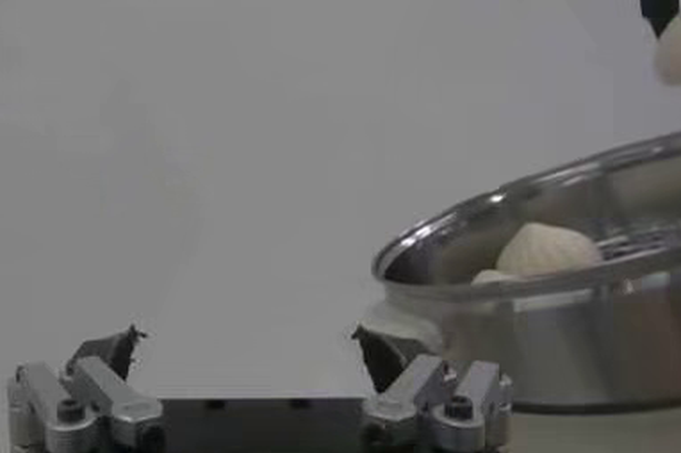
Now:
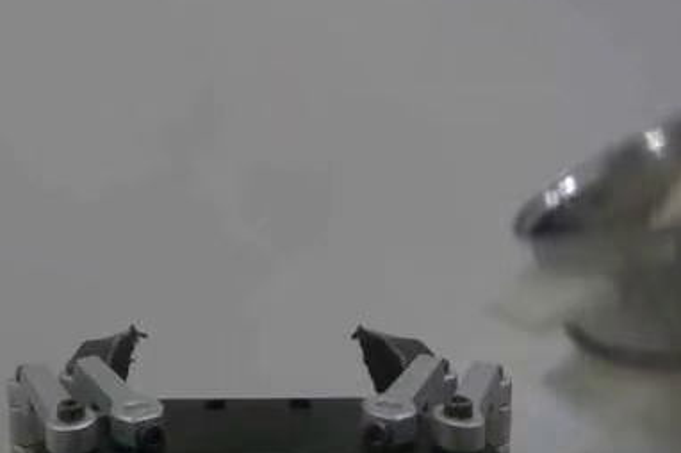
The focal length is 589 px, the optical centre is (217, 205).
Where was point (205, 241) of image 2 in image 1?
[100, 239]
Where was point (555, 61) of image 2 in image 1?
[439, 111]
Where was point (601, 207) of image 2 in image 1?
[452, 254]
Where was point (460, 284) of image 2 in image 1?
[333, 303]
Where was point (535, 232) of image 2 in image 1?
[392, 273]
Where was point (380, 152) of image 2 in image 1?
[276, 173]
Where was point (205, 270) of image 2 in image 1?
[97, 267]
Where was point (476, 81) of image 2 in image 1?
[370, 119]
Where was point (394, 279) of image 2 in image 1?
[275, 293]
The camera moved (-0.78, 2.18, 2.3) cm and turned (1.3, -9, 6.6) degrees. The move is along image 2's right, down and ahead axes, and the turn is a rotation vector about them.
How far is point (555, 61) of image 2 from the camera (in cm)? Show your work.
In image 1: (439, 111)
Lens distortion: small
With the camera's turn undone = (439, 111) rotated by (-1.3, 9, -6.6) degrees = (538, 86)
Shift in y = 86 - 61 = 25 px
Pixels from centre = 86 - 205 = -119 px
Depth = (focal length * move down - pixels from centre * move ahead) / shift = (589 * 2.18 - (-119) * 2.3) / 25 = (1284.02 - (-273.7)) / 25 = 1557.72 / 25 = 62.3 cm
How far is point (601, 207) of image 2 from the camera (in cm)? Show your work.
In image 1: (452, 254)
Lens distortion: small
With the camera's turn undone = (452, 254) rotated by (-1.3, 9, -6.6) degrees = (573, 237)
Shift in y = 237 - 207 = 30 px
Pixels from centre = 237 - 205 = 32 px
Depth = (focal length * move down - pixels from centre * move ahead) / shift = (589 * 2.18 - 32 * 2.3) / 30 = (1284.02 - 73.6) / 30 = 1210.42 / 30 = 40.3 cm
